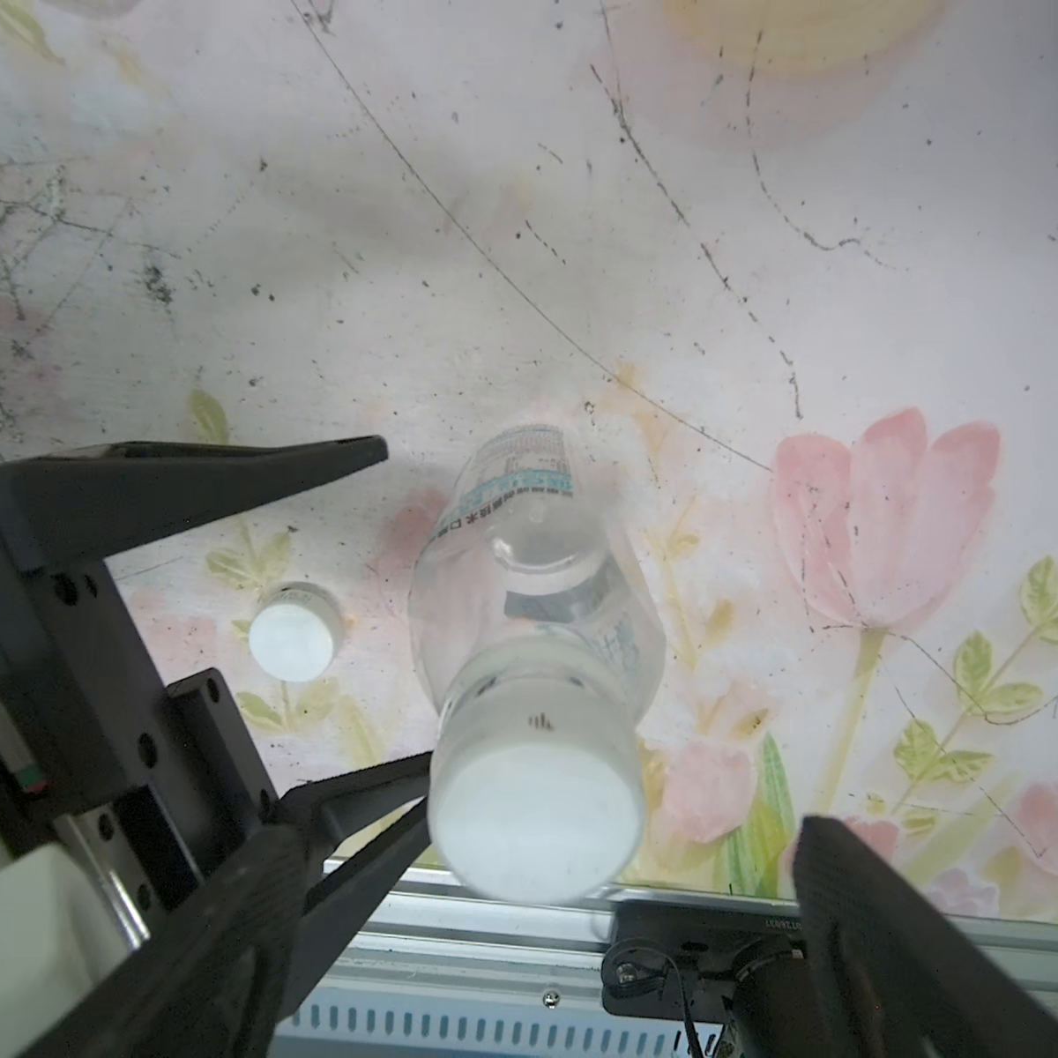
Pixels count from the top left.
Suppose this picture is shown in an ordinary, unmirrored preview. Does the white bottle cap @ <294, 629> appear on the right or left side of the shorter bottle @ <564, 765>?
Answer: left
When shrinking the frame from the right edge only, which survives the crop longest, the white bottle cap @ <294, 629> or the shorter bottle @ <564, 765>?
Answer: the white bottle cap
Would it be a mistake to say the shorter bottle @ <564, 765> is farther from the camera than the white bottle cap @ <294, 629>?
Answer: yes
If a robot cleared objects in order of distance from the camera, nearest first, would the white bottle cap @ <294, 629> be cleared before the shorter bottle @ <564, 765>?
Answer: no
